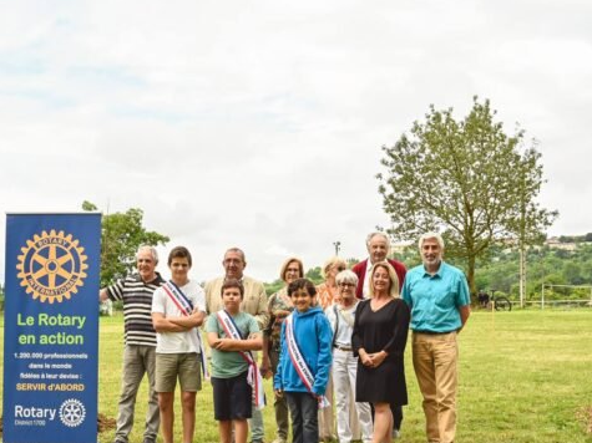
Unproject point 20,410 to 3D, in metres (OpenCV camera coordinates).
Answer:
(-2.72, 1.87, 8.07)

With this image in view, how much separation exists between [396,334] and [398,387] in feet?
1.56

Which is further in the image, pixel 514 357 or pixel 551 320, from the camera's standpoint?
pixel 551 320

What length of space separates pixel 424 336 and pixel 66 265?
3.52 meters

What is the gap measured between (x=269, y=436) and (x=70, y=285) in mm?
2858

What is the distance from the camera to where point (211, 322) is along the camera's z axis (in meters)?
7.34

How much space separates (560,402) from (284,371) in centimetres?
553

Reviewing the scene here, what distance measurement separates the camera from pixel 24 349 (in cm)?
812

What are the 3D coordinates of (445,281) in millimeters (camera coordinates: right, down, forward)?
(1363, 556, 7783)

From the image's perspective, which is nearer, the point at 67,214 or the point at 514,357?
the point at 67,214

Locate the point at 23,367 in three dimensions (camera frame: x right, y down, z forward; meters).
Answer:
(-2.71, 1.45, 8.12)

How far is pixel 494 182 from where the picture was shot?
4739 cm

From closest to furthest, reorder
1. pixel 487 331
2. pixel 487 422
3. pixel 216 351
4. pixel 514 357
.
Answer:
pixel 216 351 → pixel 487 422 → pixel 514 357 → pixel 487 331

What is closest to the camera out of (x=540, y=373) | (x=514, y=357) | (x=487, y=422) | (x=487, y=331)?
(x=487, y=422)

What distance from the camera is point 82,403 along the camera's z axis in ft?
26.6

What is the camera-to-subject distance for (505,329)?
29114 millimetres

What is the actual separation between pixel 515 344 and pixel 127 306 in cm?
1609

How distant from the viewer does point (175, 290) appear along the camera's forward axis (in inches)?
298

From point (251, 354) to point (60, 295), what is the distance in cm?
211

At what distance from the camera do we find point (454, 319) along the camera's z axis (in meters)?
7.73

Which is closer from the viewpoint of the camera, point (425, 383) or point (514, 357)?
point (425, 383)

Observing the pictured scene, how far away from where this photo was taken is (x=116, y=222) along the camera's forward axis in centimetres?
6396

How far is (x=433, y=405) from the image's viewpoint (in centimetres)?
799
